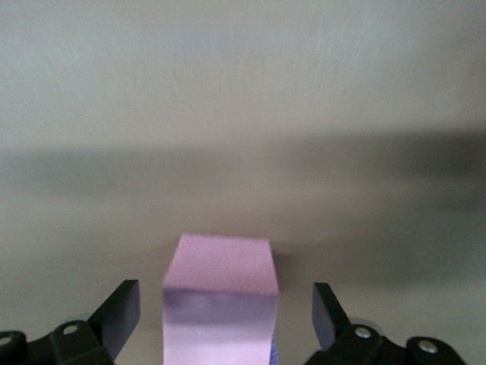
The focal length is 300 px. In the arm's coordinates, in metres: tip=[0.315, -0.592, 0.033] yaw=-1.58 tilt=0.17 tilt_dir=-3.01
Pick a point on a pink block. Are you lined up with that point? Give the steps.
Pink block: at (221, 292)
Where the gripper would land: (226, 297)
Gap right in the picture ≈ -0.001 m
Gap up in the picture ≈ 0.016 m
Picture right, in the arm's axes = (cos(yaw), sin(yaw)) = (cos(-1.58), sin(-1.58)) = (-0.009, -1.000)
Picture up, in the arm's axes = (-sin(yaw), cos(yaw)) = (1.000, -0.009)
Move = gap right × picture right + gap up × picture up = -0.001 × (-0.009, -1.000) + 0.016 × (1.000, -0.009) = (0.016, 0.001) m
Goal = tip + move = (0.315, -0.592) + (0.016, 0.001) = (0.331, -0.591) m
Length of the move = √(0.016² + 0.001²) = 0.016 m
Lined up (within 0.02 m)? 0.016 < 0.02, so yes
